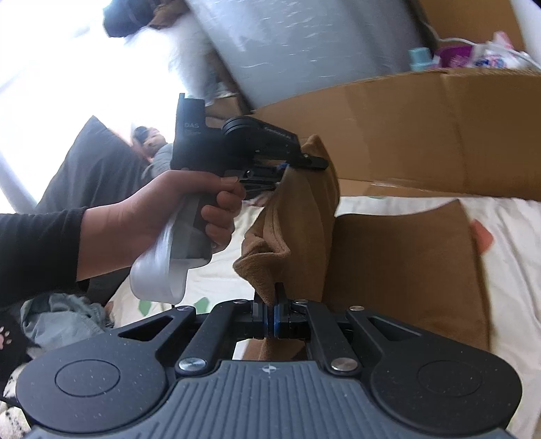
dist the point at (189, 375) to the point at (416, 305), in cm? 28.4 centimetres
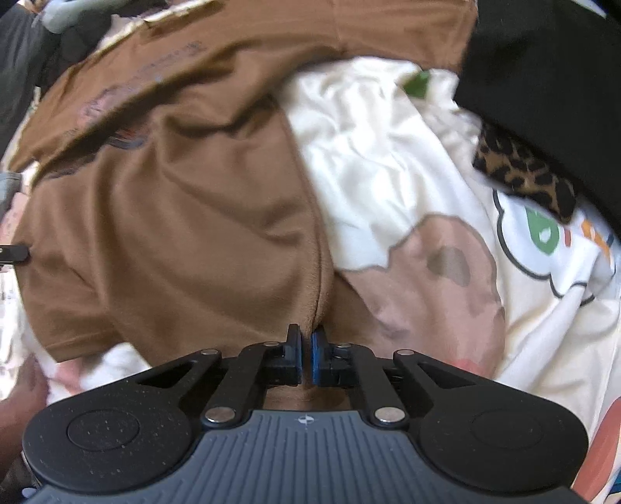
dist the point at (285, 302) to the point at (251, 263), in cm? 3.7 centimetres
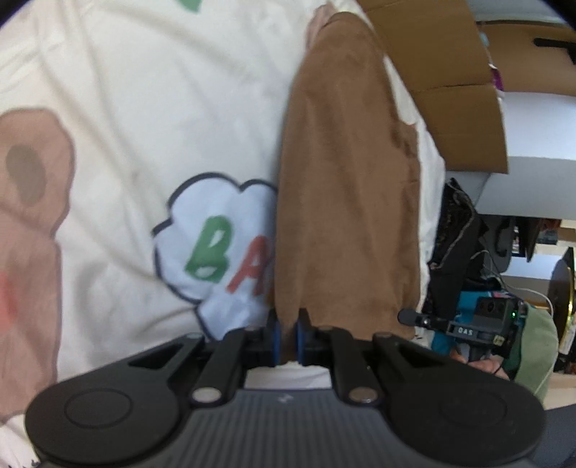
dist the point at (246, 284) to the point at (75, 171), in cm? 12.6 centimetres
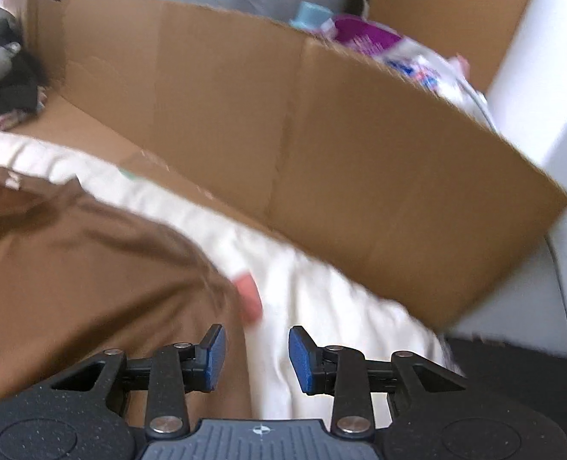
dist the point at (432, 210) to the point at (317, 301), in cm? 13.4 centimetres
